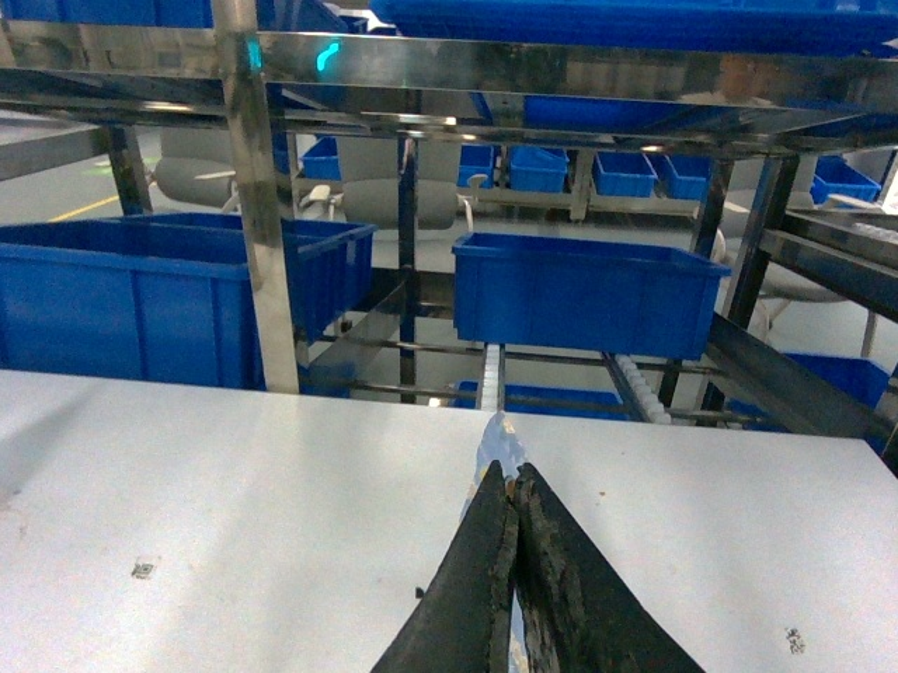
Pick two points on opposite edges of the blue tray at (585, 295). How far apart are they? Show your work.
Actual size: about 44.3 cm
Edge pixels: (455, 284), (713, 306)
Size in pixels = sqrt((713 - 455)^2 + (306 - 284)^2) = 259 px
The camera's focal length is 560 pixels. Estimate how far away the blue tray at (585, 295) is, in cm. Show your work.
Distance from the camera = focal length * actual size / size in pixels = 560 * 44.3 / 259 = 95.8 cm
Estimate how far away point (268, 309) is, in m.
0.57
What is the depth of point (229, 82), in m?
0.47
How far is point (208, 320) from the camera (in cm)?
66.5
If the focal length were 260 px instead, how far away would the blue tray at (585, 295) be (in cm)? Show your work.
Distance from the camera = focal length * actual size / size in pixels = 260 * 44.3 / 259 = 44.5 cm
